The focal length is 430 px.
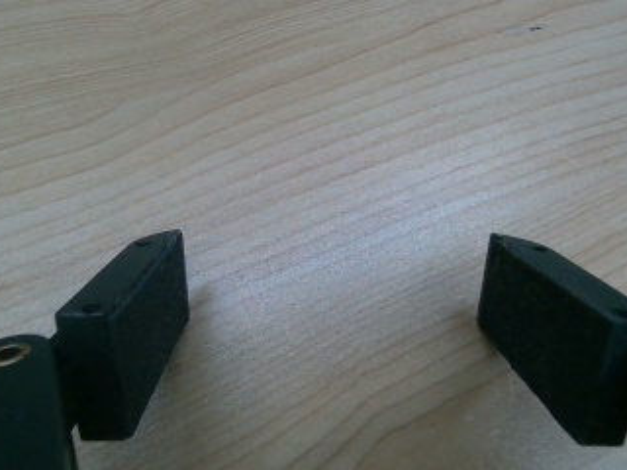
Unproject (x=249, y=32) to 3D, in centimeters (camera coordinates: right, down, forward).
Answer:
(-2.4, -7.6, 15.8)

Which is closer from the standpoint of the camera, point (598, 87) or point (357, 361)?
point (357, 361)

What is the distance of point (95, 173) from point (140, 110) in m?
0.03

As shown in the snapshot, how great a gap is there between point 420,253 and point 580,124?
3.02 inches

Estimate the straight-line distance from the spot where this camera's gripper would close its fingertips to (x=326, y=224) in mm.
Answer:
13

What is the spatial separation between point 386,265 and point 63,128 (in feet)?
0.36

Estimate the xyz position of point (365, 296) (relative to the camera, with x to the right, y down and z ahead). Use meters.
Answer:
(0.013, 0.016, 0.112)

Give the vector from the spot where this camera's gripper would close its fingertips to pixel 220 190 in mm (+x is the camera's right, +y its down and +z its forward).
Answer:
(-32, -21, 12)

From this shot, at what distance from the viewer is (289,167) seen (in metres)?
0.13

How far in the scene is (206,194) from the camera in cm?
12.5

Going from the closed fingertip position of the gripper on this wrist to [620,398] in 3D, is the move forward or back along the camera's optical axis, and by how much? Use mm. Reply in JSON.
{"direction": "back", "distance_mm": 35}

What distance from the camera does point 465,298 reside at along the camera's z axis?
11.4cm

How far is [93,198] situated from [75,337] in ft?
0.24

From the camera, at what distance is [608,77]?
15.6 centimetres

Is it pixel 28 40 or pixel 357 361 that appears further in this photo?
pixel 28 40

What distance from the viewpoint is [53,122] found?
13.4 centimetres

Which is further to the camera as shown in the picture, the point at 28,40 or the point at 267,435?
the point at 28,40

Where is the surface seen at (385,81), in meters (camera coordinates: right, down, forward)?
(0.025, -0.054, 0.150)

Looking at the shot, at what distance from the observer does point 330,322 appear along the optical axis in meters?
0.11

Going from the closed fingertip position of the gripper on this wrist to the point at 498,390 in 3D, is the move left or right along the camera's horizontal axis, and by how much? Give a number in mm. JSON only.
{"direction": "right", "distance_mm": 39}

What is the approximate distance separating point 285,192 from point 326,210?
1.3cm

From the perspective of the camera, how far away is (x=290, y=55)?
0.505 ft

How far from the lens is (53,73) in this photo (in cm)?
14.3

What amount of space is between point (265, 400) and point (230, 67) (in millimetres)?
113

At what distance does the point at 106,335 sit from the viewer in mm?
61
